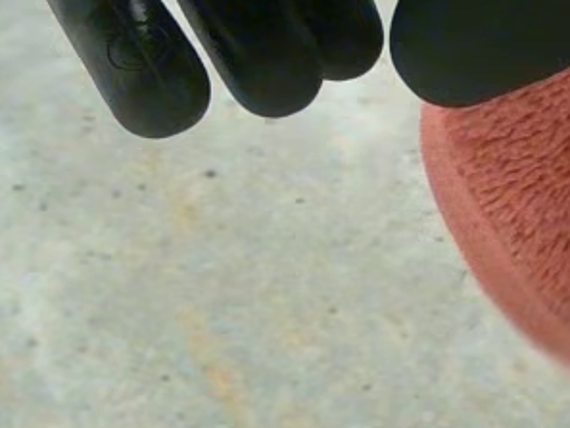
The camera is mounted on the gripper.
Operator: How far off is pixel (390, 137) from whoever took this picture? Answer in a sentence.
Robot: The depth is 23.9 in.
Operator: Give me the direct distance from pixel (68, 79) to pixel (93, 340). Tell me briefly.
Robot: Roughly 10.1 in in a straight line.
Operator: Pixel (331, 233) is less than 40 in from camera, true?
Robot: yep
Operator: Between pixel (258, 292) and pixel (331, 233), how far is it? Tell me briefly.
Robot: About 2.8 in apart.
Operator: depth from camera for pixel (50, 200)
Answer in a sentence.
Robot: The depth is 27.1 in.
